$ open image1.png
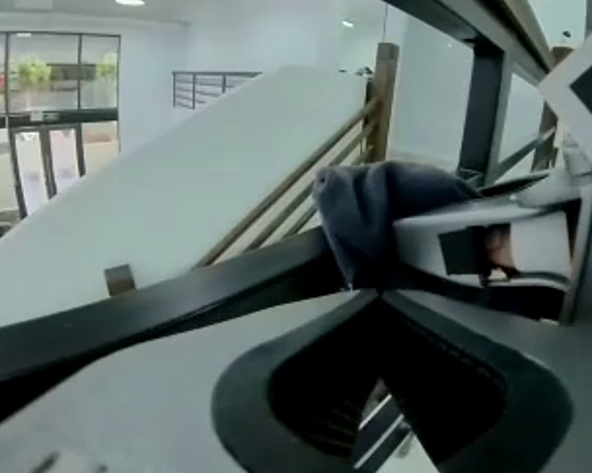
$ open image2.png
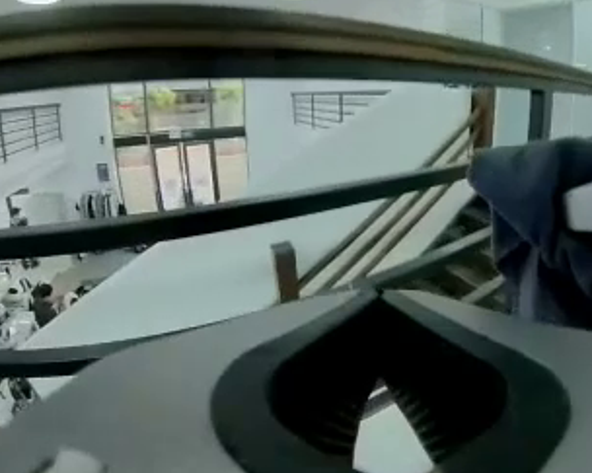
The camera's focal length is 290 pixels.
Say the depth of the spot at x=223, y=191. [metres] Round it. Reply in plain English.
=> Looks like 8.2 m.
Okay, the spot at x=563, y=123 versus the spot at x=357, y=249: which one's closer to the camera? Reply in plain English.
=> The nearer one is the spot at x=357, y=249.
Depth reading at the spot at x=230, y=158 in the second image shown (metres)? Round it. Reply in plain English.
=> The spot at x=230, y=158 in the second image shown sits about 7.9 m away.
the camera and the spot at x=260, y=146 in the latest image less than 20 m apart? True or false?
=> true
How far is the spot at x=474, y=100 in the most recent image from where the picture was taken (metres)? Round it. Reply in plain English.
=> Depth: 2.1 m.
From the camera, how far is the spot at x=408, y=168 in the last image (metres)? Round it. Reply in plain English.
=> Its depth is about 2.2 m.
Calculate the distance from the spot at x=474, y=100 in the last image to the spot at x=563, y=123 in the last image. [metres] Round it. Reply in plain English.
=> Roughly 2.0 m in a straight line.
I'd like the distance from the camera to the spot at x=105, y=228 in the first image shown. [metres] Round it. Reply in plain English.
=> I'd estimate 1.4 m.
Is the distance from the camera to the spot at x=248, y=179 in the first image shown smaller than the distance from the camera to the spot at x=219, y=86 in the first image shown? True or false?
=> true
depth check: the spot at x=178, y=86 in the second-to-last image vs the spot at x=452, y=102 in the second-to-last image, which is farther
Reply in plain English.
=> The spot at x=178, y=86 in the second-to-last image lies farther out.
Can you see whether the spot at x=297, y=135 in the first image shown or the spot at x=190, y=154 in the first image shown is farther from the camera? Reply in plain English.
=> The spot at x=297, y=135 in the first image shown is further.
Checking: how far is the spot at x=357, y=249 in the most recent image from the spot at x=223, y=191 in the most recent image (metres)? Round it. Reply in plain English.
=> I get 6.5 m.
